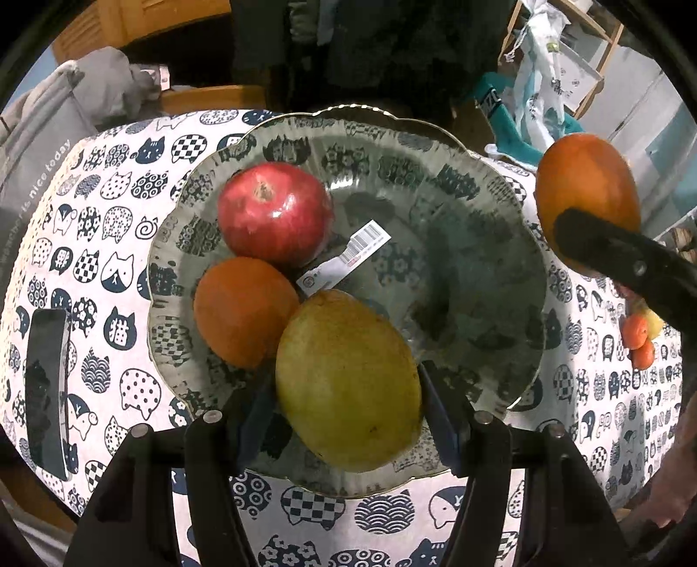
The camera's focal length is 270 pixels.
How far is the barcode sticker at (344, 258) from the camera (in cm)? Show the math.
Physical size ≈ 7.6 cm
Edge pixels: (303, 292), (383, 228)
Size in pixels = √((383 − 303)² + (292 − 228)²) = 102 px
Depth = focal length × physical size / size in pixels = 270 × 7.6 / 102 = 20.1 cm
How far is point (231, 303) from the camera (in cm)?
11.9
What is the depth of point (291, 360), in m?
0.093
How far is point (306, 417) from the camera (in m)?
0.085
